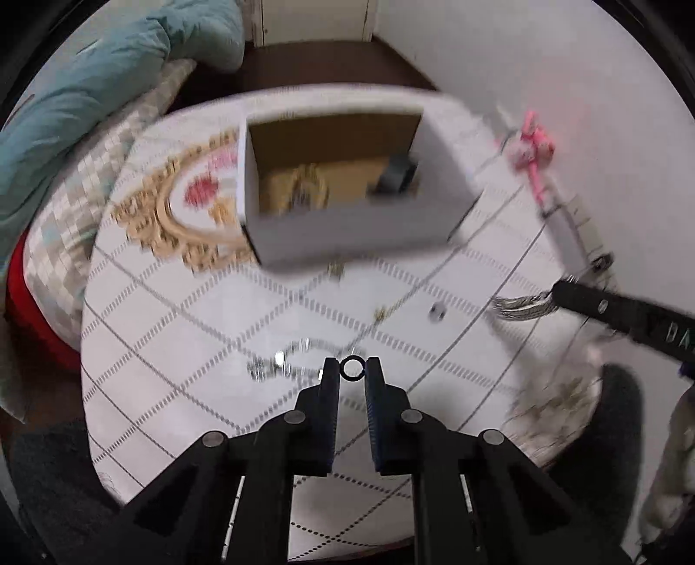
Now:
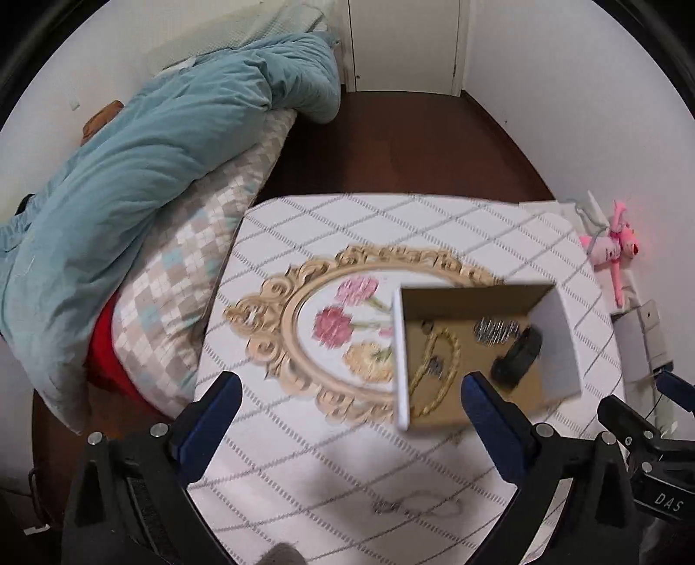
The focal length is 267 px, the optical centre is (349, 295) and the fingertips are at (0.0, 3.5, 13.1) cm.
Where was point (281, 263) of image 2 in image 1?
[161, 159]
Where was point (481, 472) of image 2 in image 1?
[380, 313]
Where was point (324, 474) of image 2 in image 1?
[194, 338]
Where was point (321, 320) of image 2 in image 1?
[191, 189]
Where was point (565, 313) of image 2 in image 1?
[437, 129]
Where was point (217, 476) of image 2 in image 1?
[101, 371]
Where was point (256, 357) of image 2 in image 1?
[133, 236]
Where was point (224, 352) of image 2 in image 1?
[109, 244]
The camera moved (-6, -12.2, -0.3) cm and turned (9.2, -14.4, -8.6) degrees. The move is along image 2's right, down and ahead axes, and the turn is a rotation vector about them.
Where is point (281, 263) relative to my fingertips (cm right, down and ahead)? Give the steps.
Match in image 1: (161, 159)
Lens distortion: too large to triangulate
Depth ≈ 33.3 cm
Right of the camera ≈ -8.7 cm
Down from the camera ≈ -4.2 cm
From the fingertips = (right, down, depth) - fingertips = (-8.7, -4.2, 33.3) - (0.0, 3.5, 13.1) = (-8.7, -7.7, 20.2) cm
Between the fingers? no
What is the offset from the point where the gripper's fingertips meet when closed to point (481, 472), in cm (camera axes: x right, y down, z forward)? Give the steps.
Match in image 1: (380, 313)
Lens distortion: too large to triangulate
Depth ≈ 20.0 cm
Right of the camera ≈ 13.1 cm
Down from the camera ≈ 17.6 cm
From the fingertips = (right, down, depth) - fingertips = (13.1, 17.6, 20.0) - (0.0, 3.5, 13.1) = (13.1, 14.1, 6.9) cm
Between the fingers? no
